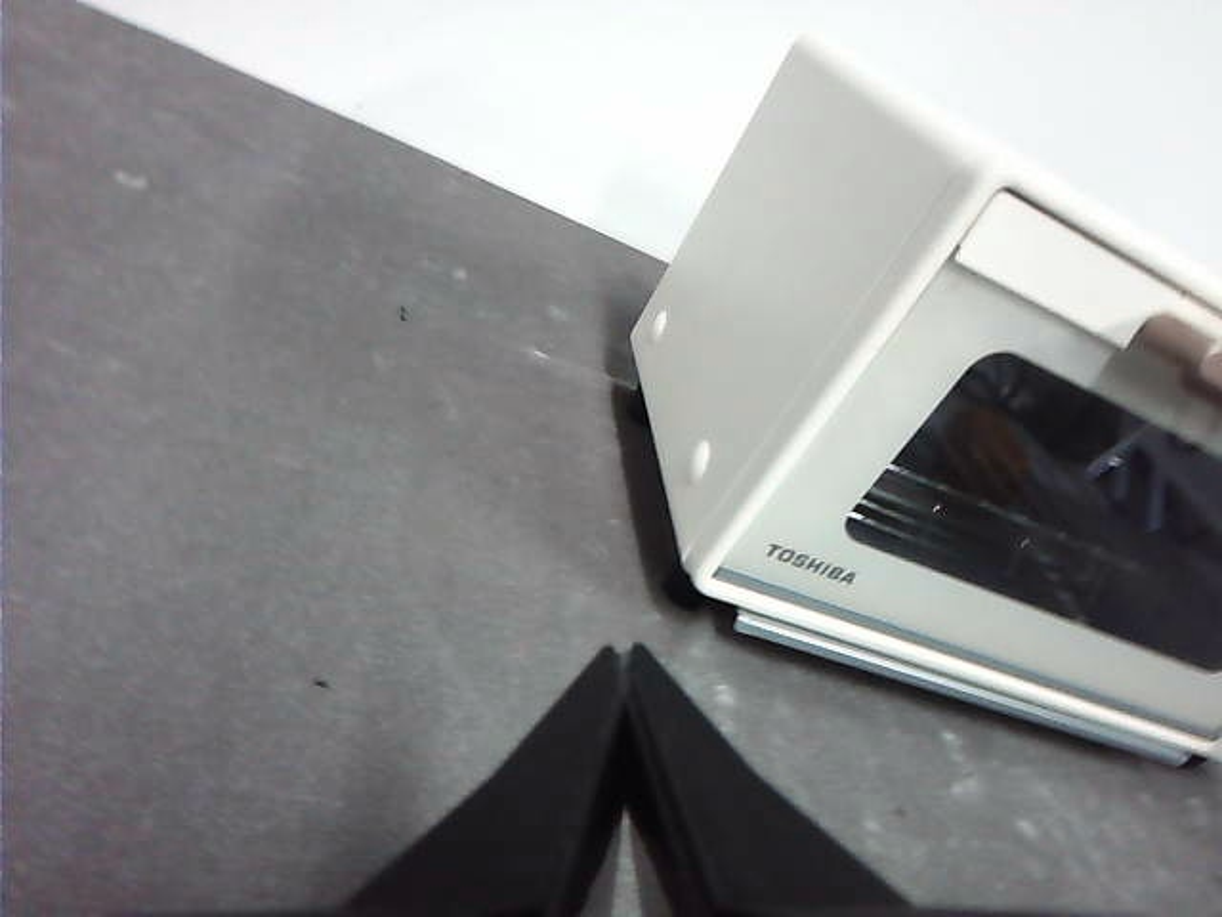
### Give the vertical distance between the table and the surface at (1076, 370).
16.3 cm

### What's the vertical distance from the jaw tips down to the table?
12.9 cm

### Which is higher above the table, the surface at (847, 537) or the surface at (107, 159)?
The surface at (847, 537)

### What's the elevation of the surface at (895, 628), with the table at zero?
3.7 cm

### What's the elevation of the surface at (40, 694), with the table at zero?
0.0 cm

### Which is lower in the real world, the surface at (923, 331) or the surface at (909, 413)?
The surface at (909, 413)

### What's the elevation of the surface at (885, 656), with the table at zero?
2.1 cm

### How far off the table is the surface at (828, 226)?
15.8 cm

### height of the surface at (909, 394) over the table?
13.2 cm

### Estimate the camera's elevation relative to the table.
20.8 cm

